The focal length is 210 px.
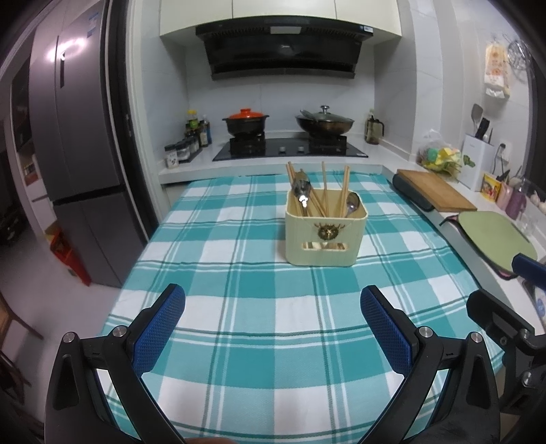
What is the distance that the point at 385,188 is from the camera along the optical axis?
0.76 m

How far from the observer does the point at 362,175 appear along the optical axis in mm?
829

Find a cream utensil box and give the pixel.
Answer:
[326, 237]

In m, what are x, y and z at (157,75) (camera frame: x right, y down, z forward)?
(-0.536, -0.711, 0.695)

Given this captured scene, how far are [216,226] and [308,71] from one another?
112.2 cm

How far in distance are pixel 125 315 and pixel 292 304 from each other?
0.34m

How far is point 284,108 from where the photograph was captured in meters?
1.19

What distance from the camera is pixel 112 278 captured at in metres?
1.18

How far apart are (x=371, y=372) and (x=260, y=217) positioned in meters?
0.48

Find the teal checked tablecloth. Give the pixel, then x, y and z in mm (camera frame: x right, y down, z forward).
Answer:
[259,307], at (-20, 146, 356)

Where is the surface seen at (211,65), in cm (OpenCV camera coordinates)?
(-34.2, -91.5, 90.4)

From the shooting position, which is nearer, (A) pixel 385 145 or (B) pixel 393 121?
(B) pixel 393 121

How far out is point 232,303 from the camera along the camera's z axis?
1.199 ft

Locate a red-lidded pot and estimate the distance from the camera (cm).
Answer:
[246,123], 94.2 cm

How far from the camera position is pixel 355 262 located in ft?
1.39

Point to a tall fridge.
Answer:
[82,154]

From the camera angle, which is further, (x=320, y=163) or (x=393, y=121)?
(x=393, y=121)

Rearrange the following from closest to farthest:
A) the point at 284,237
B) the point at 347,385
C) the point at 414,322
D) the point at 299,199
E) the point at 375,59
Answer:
the point at 347,385, the point at 414,322, the point at 299,199, the point at 284,237, the point at 375,59

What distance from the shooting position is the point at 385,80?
2.992 feet

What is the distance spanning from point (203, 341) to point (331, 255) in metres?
0.29

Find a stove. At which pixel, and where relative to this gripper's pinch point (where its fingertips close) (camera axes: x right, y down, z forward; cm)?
[290, 149], offset (9.8, -42.2, 87.9)

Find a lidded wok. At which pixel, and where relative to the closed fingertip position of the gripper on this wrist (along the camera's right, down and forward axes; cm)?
(324, 121), offset (25.2, -52.5, 75.3)

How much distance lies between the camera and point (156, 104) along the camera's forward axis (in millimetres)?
746
